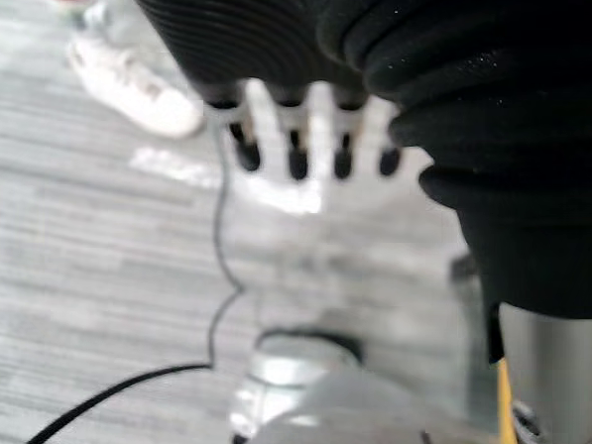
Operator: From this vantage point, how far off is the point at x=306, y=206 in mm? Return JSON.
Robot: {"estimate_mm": 612}
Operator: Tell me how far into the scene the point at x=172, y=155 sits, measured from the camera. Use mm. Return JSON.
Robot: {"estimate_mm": 633}
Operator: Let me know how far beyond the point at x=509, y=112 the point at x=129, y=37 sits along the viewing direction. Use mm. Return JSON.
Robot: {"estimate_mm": 659}
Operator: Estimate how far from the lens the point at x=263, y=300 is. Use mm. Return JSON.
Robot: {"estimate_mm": 542}
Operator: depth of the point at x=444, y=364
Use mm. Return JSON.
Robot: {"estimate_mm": 517}
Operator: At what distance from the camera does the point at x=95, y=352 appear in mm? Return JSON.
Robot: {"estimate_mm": 493}
